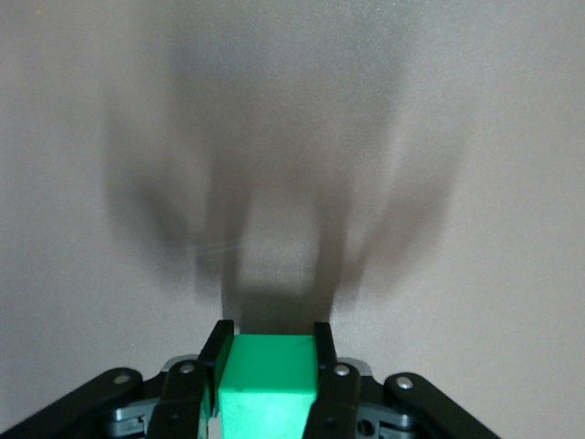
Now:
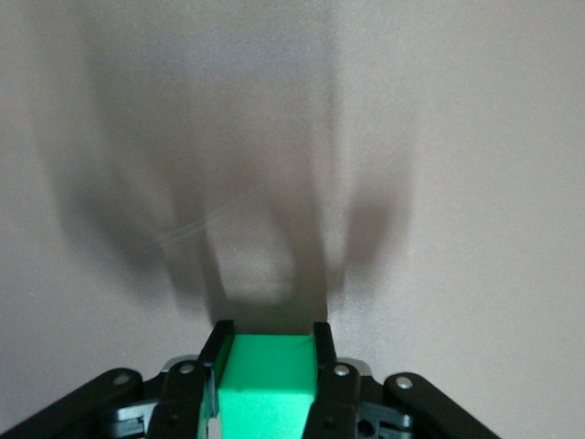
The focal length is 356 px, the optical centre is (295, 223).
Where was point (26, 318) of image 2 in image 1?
[52, 292]
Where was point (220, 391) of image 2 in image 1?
on the gripper
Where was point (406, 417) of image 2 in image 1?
on the gripper
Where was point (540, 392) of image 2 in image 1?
out of view
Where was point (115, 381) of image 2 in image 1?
on the gripper
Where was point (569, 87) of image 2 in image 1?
out of view
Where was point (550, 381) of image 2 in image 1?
out of view
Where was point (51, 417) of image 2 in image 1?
on the gripper
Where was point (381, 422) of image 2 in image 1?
on the gripper
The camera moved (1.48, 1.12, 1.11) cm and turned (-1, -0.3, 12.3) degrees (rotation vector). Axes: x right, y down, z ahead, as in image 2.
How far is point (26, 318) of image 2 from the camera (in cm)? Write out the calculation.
Same point in image 1: (52, 292)
Lens distortion: small
With the camera's turn undone = (52, 292) rotated by (1, 0.3, -12.3) degrees = (75, 335)
Shift in x = 75 - 26 = 49 px
Pixels from centre = 75 - 295 = -220 px
Depth = (focal length * move right - pixels from centre * move ahead) / shift = (356 * 1.48 - (-220) * 1.11) / 49 = (526.88 - (-244.2)) / 49 = 771.08 / 49 = 15.7 cm
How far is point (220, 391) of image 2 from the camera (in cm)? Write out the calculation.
Same point in image 1: it moves with the camera, so can't triangulate
Estimated depth ~ 11.3 cm
